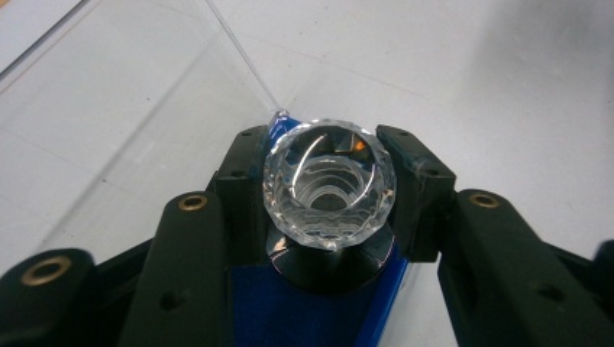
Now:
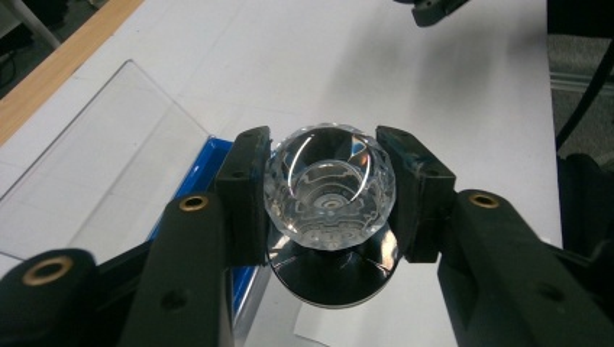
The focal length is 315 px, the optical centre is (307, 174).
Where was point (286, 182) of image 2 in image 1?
moved
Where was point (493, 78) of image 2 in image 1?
out of view
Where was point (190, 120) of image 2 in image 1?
[241, 73]
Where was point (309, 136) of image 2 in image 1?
moved
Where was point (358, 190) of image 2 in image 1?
moved
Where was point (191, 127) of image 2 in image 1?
[243, 86]
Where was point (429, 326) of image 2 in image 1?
out of view
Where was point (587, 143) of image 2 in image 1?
out of view
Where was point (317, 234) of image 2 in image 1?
moved
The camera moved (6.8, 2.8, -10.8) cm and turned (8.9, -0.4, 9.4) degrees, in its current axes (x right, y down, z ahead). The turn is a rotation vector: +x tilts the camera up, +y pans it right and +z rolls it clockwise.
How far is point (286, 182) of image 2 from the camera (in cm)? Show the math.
Match in image 1: it moved, so can't triangulate
Estimated depth ≈ 9.7 cm
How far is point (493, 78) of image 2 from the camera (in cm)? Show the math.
Match in image 1: out of view, so can't triangulate
Estimated depth ≈ 29.0 cm
